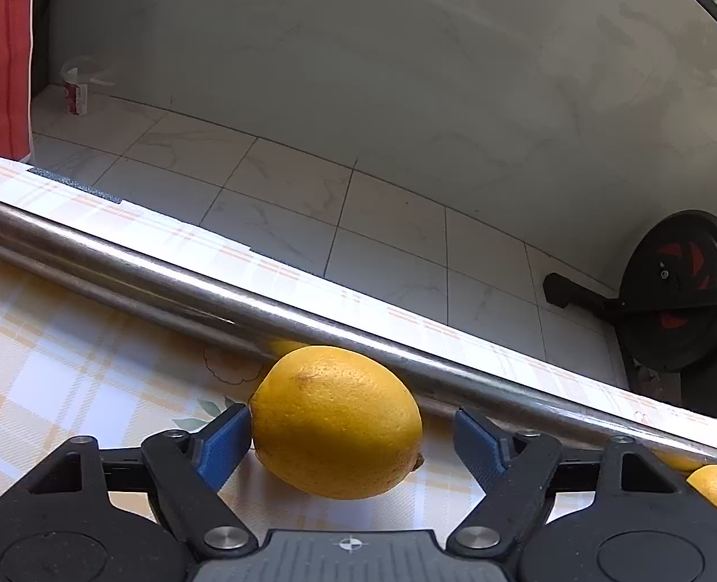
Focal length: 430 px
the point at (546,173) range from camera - 1131 millimetres
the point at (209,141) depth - 1094 millimetres
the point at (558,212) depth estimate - 1211 millimetres
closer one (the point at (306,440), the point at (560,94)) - the point at (306,440)
